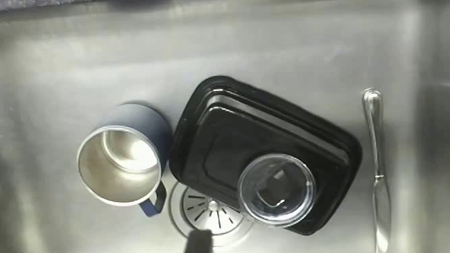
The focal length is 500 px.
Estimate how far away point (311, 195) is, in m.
0.566
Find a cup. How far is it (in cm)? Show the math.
Pixel: (152, 124)
Opposite edges: (119, 205), (129, 102)
Span in pixels = sqrt((129 - 119)**2 + (205 - 102)**2) = 103 px
Physical span ~ 11.9 cm
Depth = focal length * physical span / span in pixels = 500 * 11.9 / 103 = 57.8 cm
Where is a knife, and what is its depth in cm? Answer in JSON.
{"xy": [378, 173], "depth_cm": 61.9}
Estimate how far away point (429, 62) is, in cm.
53.9
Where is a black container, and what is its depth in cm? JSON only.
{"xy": [259, 139], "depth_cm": 55.5}
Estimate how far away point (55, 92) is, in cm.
58.6
